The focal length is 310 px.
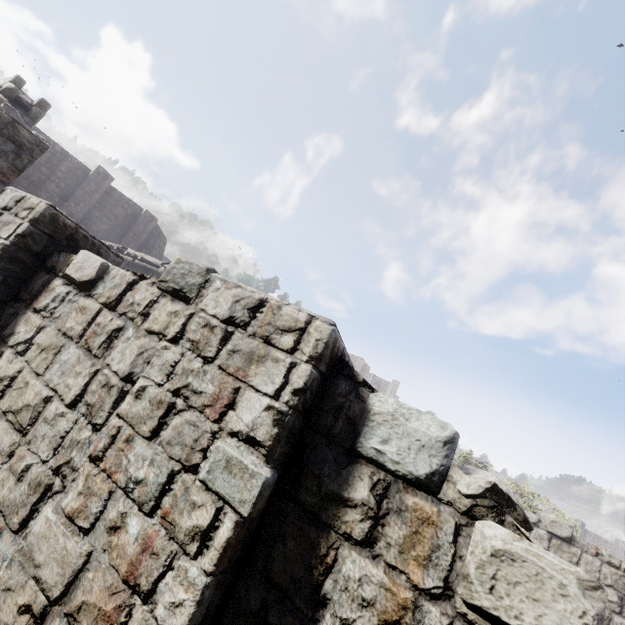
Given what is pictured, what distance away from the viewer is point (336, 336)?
233cm

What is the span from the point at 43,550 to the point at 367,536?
212cm

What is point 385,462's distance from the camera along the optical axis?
2.11m

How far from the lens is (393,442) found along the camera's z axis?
2.14 m

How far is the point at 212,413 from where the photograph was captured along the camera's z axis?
7.16ft

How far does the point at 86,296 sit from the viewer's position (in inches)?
144

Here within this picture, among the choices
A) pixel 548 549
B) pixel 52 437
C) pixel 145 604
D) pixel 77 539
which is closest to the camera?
pixel 145 604

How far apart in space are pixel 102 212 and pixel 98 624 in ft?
93.6

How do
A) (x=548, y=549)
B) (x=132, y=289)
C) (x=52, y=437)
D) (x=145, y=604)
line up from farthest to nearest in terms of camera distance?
(x=548, y=549)
(x=132, y=289)
(x=52, y=437)
(x=145, y=604)

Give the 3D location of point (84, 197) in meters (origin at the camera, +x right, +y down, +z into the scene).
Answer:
(-16.60, -8.35, 22.75)

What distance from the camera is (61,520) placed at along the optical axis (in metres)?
2.12

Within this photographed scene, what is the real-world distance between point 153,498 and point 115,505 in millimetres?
286

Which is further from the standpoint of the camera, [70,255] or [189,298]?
[70,255]

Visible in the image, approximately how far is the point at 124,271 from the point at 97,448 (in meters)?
2.12

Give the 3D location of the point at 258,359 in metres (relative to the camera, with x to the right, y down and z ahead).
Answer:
(-0.39, 0.34, 2.27)

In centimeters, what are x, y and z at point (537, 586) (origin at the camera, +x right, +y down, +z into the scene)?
(120, 146, 167)

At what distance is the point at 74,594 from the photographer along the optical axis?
190cm

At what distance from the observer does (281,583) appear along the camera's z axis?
1.99m

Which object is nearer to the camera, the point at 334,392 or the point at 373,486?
the point at 373,486

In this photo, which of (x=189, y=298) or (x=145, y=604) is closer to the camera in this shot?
(x=145, y=604)

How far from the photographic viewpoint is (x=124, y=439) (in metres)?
2.26

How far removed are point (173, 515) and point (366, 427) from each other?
4.47ft

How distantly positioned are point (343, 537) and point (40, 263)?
4866 mm
